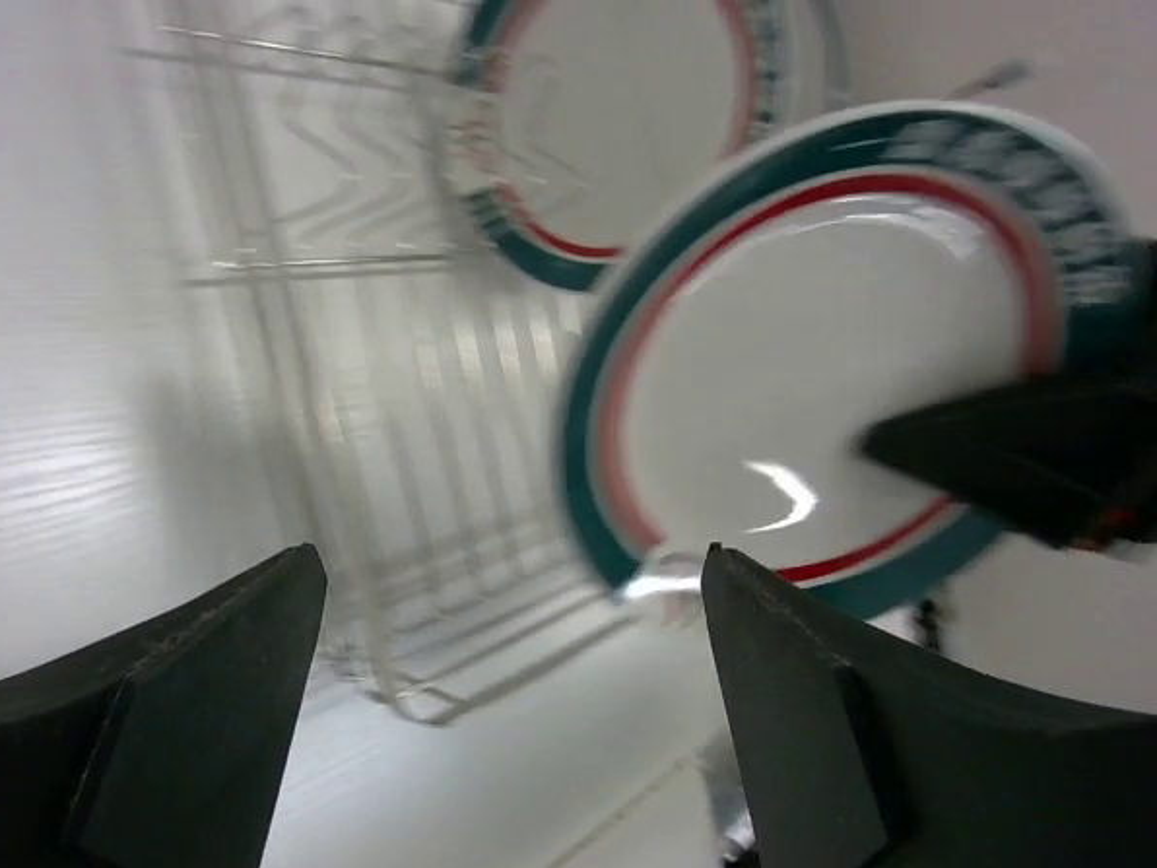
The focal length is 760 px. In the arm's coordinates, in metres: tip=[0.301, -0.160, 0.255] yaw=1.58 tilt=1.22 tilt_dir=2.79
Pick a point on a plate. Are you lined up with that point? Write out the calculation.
Plate: at (589, 107)
Going straight down, the gripper lands at: (133, 597)
Offset right in the image ≈ 0.180 m
Offset up in the image ≈ 0.270 m
Image right, in the arm's axes = (cos(yaw), sin(yaw)) = (cos(1.58), sin(1.58)) = (-0.009, 1.000)
Image up, in the arm's axes = (-sin(yaw), cos(yaw)) = (-1.000, -0.009)
Move = offset right * image right + offset up * image up = 0.180 * (-0.009, 1.000) + 0.270 * (-1.000, -0.009) = (-0.272, 0.178) m
New position = tip + move = (0.301, -0.160) + (-0.272, 0.178) = (0.029, 0.018) m
Length of the move = sqrt((-0.272)^2 + 0.178^2) = 0.325 m
Lined up (within 0.02 m)? 0.325 >= 0.02, so no
